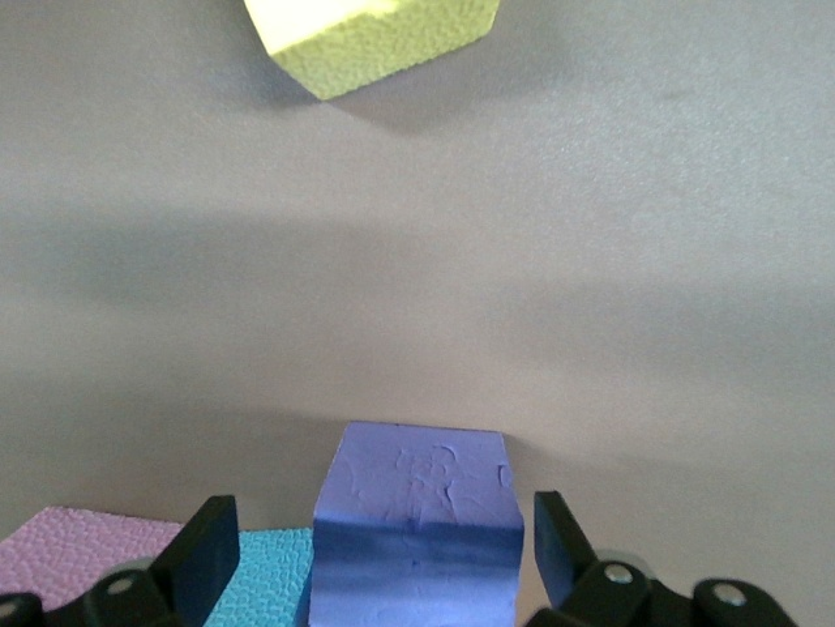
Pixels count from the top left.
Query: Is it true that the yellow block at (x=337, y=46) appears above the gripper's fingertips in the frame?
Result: Yes.
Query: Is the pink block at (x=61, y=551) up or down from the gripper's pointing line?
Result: Down.
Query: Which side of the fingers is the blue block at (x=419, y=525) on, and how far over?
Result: 10 mm right.
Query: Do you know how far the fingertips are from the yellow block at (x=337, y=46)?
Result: 132 mm.
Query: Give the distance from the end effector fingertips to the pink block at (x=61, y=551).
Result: 132 mm.
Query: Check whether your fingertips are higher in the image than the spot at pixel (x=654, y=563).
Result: Yes.
